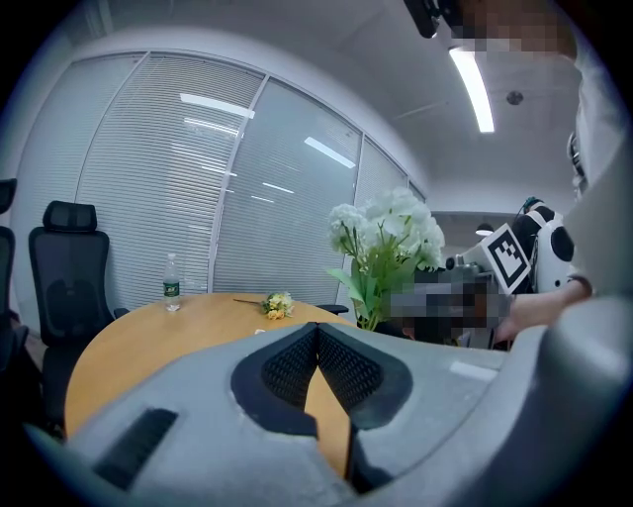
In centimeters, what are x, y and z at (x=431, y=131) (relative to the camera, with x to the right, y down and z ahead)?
(224.6, -235.0, 202.0)

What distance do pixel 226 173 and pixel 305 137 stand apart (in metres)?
0.691

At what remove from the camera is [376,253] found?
0.166 meters

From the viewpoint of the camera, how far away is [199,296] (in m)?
0.634

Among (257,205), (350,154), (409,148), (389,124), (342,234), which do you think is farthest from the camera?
(409,148)

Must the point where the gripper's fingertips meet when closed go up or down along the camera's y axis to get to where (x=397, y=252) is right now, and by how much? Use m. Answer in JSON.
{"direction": "up", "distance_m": 0.052}

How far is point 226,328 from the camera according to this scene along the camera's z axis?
0.468 metres

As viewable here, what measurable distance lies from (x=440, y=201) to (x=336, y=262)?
9.350ft

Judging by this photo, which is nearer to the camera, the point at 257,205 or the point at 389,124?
the point at 257,205

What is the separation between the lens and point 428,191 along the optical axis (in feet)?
8.631

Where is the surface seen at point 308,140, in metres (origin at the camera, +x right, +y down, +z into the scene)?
(-0.077, -0.909, 1.062)

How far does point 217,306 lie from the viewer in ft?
1.973

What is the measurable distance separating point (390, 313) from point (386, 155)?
2.171 m

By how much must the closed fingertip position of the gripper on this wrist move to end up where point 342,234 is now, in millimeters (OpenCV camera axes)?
(25, -75, 79)

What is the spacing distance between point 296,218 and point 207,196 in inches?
24.40

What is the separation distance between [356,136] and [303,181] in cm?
91.3

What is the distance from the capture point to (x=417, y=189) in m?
2.302

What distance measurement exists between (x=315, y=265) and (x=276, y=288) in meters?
0.370

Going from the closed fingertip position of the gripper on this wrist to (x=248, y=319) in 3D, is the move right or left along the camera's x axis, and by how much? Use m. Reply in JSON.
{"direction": "left", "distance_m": 0.300}

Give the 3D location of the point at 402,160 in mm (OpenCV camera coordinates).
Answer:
(1302, -1382, 1915)

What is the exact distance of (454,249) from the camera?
8.719ft

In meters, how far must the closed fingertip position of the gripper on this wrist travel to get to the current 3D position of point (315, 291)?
1.216

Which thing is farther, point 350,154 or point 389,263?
point 350,154

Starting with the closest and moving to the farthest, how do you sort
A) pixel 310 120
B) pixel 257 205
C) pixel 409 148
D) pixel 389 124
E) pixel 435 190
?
pixel 257 205
pixel 310 120
pixel 389 124
pixel 409 148
pixel 435 190

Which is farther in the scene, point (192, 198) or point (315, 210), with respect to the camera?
point (315, 210)

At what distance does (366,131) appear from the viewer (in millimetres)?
1402

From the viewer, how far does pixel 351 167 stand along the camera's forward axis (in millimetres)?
1350
